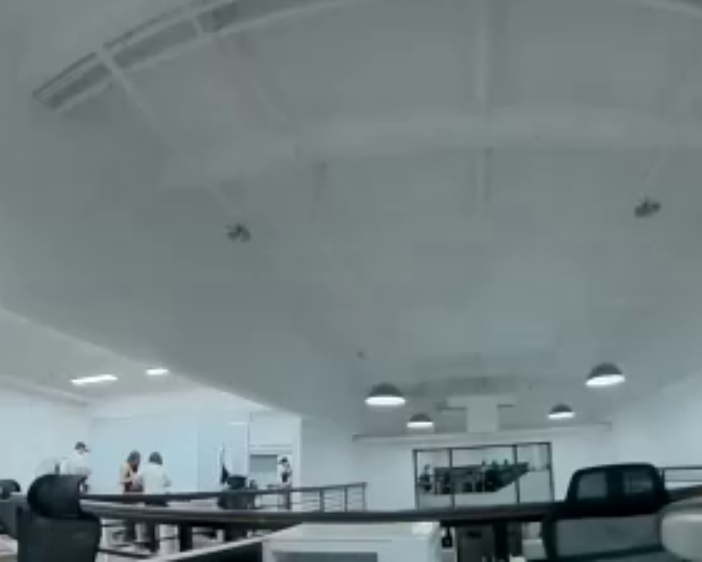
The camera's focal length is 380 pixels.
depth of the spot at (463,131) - 278.9 cm.
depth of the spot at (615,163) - 271.8 cm.
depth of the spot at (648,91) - 212.3 cm.
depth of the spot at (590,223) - 335.3 cm.
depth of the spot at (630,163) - 267.0 cm.
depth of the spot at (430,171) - 327.7 cm.
